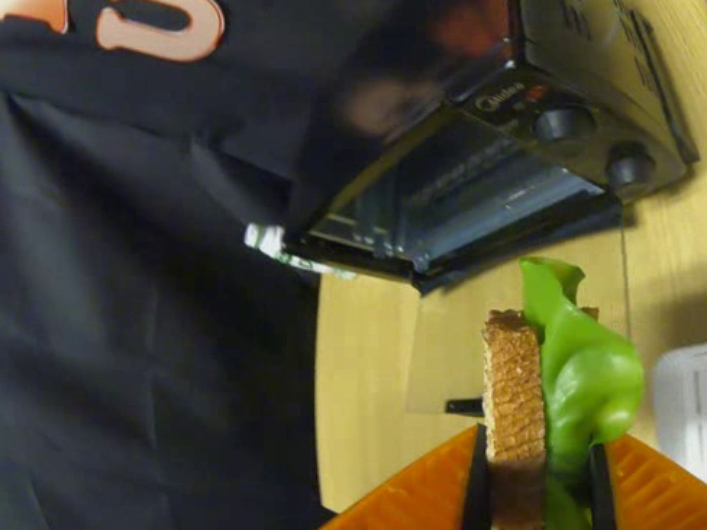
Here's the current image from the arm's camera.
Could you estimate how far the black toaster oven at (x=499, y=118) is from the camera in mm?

241 mm

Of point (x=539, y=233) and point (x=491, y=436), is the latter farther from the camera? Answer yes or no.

no

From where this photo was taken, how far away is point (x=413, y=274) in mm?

497 mm

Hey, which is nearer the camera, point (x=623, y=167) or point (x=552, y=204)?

point (x=623, y=167)

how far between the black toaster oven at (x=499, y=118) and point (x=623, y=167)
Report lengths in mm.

92 mm

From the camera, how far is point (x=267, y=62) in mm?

849 mm

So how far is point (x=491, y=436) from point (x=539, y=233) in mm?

311 mm

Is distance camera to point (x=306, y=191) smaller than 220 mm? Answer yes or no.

no

